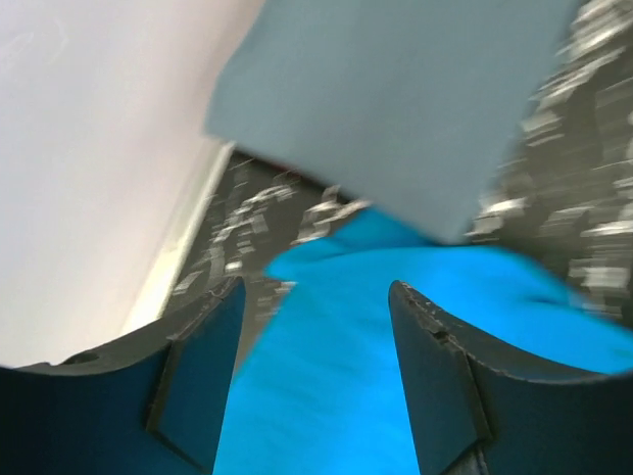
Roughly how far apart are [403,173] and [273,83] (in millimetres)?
136

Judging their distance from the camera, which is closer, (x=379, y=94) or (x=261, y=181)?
(x=379, y=94)

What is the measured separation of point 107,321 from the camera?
1.271ft

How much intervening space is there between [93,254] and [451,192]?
30.5cm

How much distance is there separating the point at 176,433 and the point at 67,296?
12.45 inches

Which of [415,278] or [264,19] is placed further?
[264,19]

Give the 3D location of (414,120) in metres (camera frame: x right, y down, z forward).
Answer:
(0.075, -0.090, 0.303)

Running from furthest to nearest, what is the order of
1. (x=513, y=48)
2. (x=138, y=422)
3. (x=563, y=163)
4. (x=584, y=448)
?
(x=563, y=163), (x=513, y=48), (x=138, y=422), (x=584, y=448)

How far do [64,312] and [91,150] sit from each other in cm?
14.3

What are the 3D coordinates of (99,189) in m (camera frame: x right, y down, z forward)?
(-0.181, -0.040, 0.333)

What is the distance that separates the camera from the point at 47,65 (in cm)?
26.2

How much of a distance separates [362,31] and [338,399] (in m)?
0.304

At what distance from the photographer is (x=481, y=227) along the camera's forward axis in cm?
32.2

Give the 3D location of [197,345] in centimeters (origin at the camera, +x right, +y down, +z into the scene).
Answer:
(-2.9, 2.7, 9.9)

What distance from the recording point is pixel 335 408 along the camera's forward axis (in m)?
0.320

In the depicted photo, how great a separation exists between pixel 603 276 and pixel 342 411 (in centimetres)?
22.6

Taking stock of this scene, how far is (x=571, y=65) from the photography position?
0.330 meters

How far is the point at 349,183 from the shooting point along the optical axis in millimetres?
310

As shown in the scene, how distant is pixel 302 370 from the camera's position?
0.333 metres

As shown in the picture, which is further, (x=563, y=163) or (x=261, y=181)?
(x=261, y=181)

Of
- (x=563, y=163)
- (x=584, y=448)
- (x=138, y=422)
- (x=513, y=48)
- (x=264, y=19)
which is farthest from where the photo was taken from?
(x=264, y=19)

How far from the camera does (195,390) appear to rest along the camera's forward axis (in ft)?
0.321

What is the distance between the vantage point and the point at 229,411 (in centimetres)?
34.1
